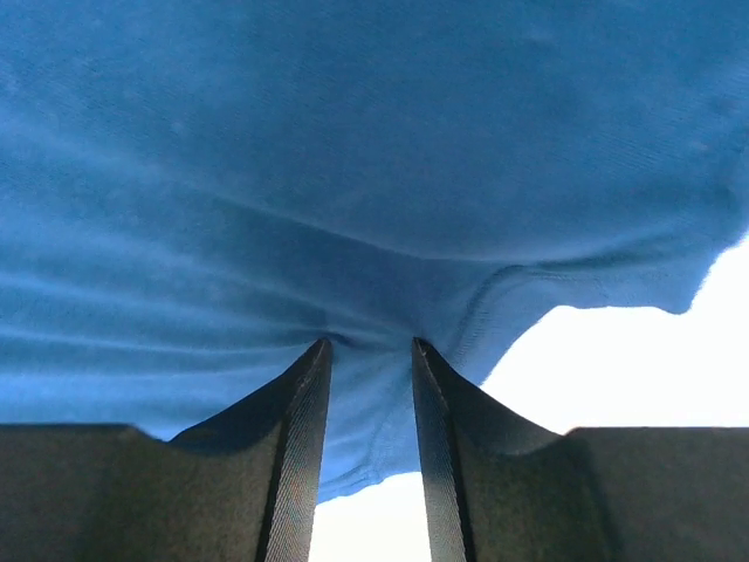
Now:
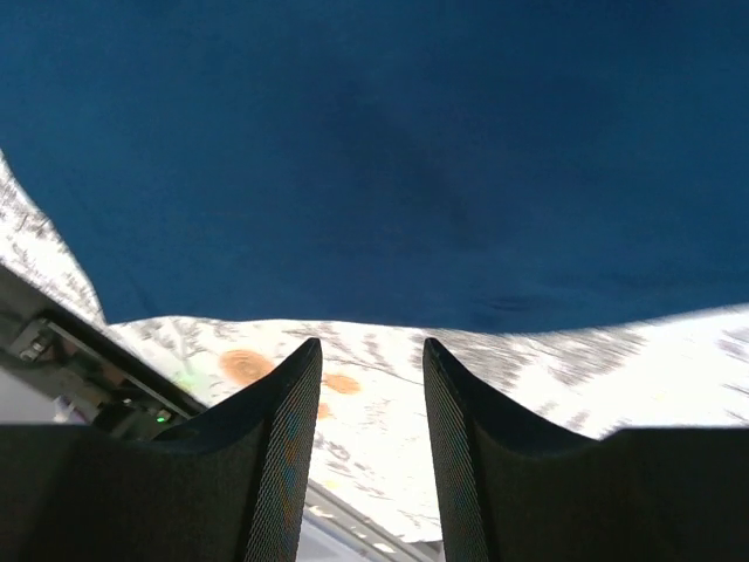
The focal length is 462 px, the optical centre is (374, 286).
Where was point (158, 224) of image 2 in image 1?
out of view
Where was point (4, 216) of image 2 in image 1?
out of view
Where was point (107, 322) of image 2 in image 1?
out of view
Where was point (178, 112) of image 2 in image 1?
out of view
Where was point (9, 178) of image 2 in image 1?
out of view
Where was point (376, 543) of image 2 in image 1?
out of view
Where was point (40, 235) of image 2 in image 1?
out of view
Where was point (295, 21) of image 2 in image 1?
out of view
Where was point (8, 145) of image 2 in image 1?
out of view
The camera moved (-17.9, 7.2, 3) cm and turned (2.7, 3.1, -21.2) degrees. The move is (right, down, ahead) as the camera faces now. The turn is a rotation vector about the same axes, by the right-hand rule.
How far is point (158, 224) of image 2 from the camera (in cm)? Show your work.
Same point in image 1: out of view, so can't triangulate
Estimated depth ≈ 20.9 cm
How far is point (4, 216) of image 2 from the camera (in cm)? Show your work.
Same point in image 1: out of view, so can't triangulate
Estimated depth ≈ 22.9 cm
